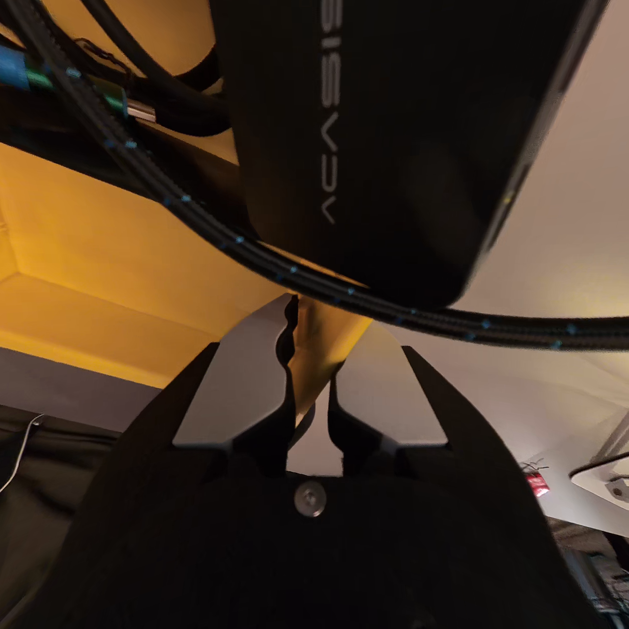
Measured from the camera, the farther of pixel (71,291) and pixel (106,14) is pixel (71,291).
The depth of pixel (13,345) is one hundred seventy-two millimetres.
The z-distance from the camera to pixel (406,325) is sixty-five millimetres.
